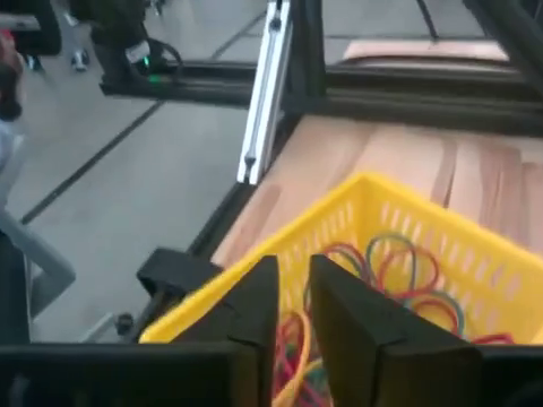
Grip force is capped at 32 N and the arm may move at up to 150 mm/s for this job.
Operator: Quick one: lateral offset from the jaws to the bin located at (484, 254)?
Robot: 0.092 m right.
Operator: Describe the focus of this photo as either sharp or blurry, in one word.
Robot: Blurry
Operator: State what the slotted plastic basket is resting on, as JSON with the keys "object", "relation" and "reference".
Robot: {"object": "basket", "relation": "on", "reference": "wooden surface"}
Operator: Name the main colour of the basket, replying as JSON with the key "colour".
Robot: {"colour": "yellow"}
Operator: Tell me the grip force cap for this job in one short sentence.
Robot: The grip force is capped at 32 N.
